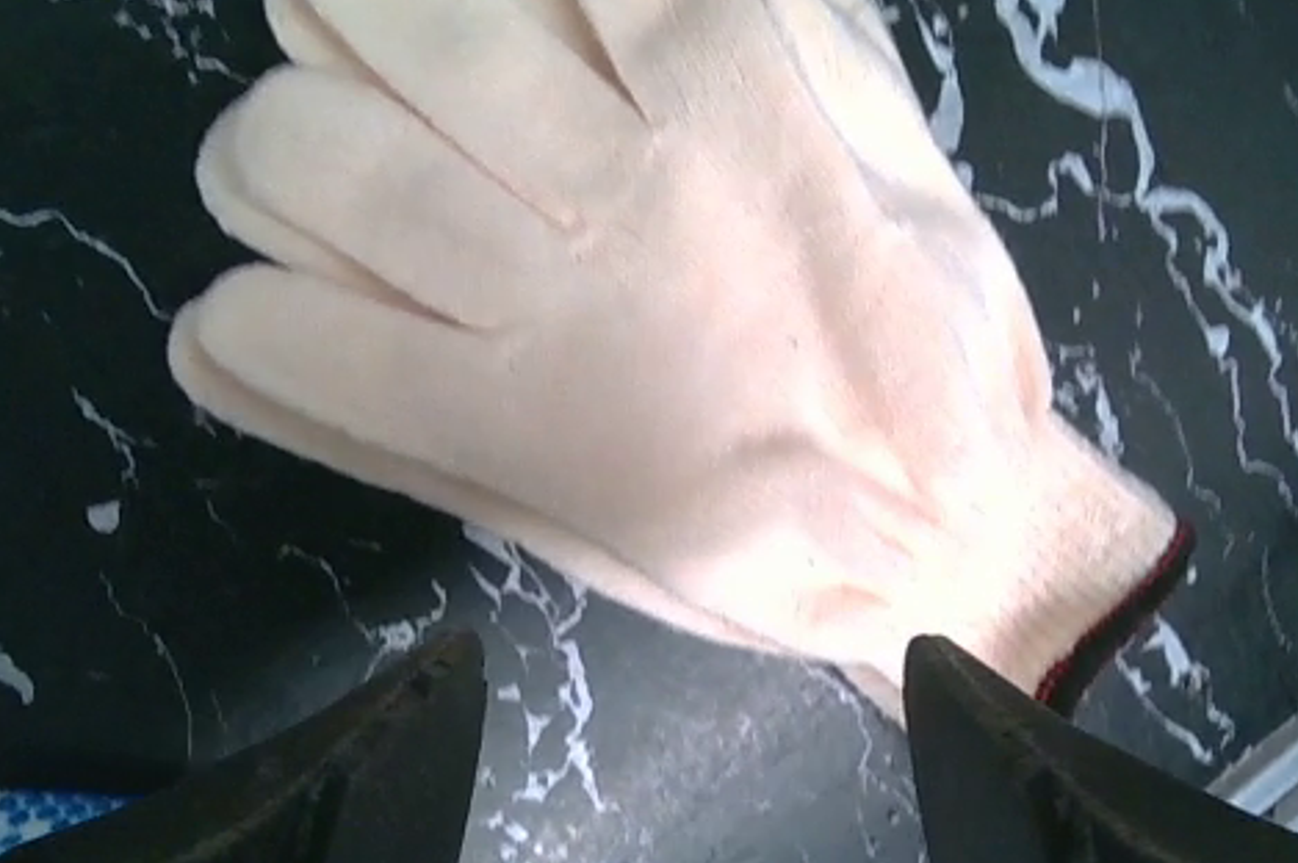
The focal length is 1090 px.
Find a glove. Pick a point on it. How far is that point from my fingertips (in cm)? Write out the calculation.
Where the fingertips would meet: pixel (693, 657), depth ≈ 14.9 cm
Glove: pixel (538, 302), depth ≈ 20.3 cm
Forward = object depth - fingertip depth = 20.3 - 14.9 = 5.4 cm
Right of the fingertips ≈ -2.9 cm
Down from the fingertips ≈ -5.9 cm
Straight-line distance = sqrt(forward^2 + right^2 + down^2) = sqrt(5.4^2 + (-2.9)^2 + (-5.9)^2) = 8.5 cm
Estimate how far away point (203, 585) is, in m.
0.20
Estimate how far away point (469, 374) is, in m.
0.20
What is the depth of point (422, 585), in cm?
21.7
